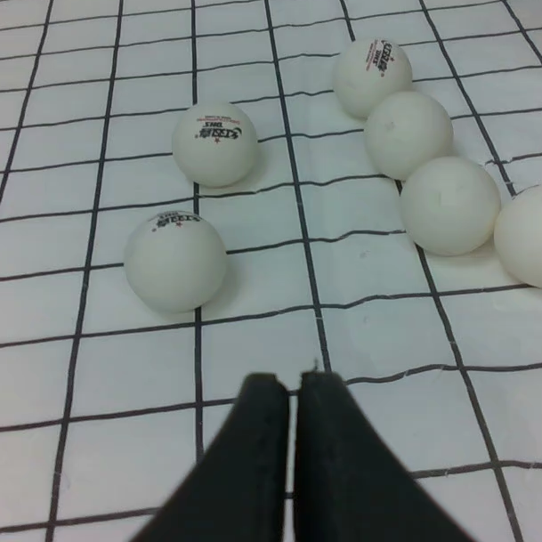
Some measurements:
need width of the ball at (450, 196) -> approx. 3.8 centimeters
